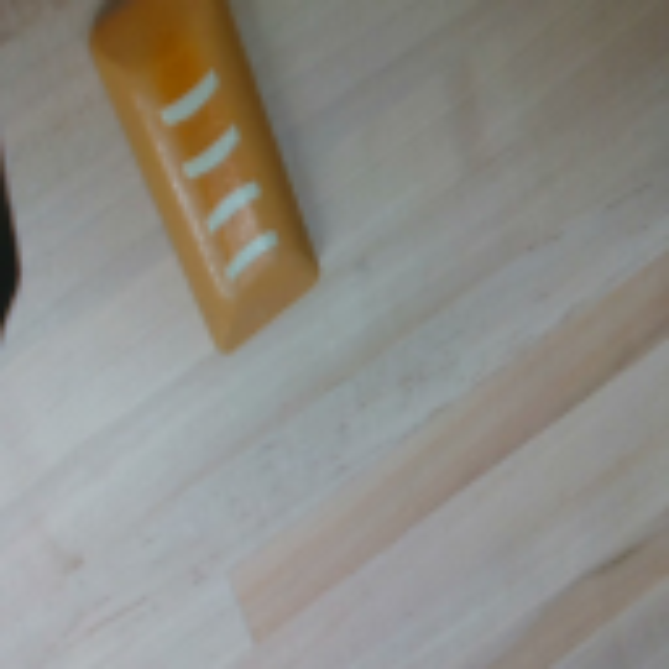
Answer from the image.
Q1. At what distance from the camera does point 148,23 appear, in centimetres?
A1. 22.3 centimetres

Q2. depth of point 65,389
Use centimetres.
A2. 26.3 centimetres

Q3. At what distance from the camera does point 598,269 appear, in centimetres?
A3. 31.8 centimetres

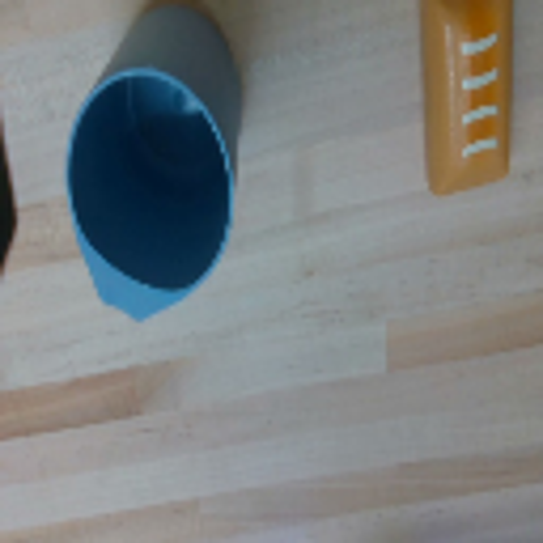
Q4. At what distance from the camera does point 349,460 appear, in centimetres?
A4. 44.7 centimetres

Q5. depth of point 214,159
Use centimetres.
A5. 34.3 centimetres

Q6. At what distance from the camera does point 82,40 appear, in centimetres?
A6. 31.9 centimetres

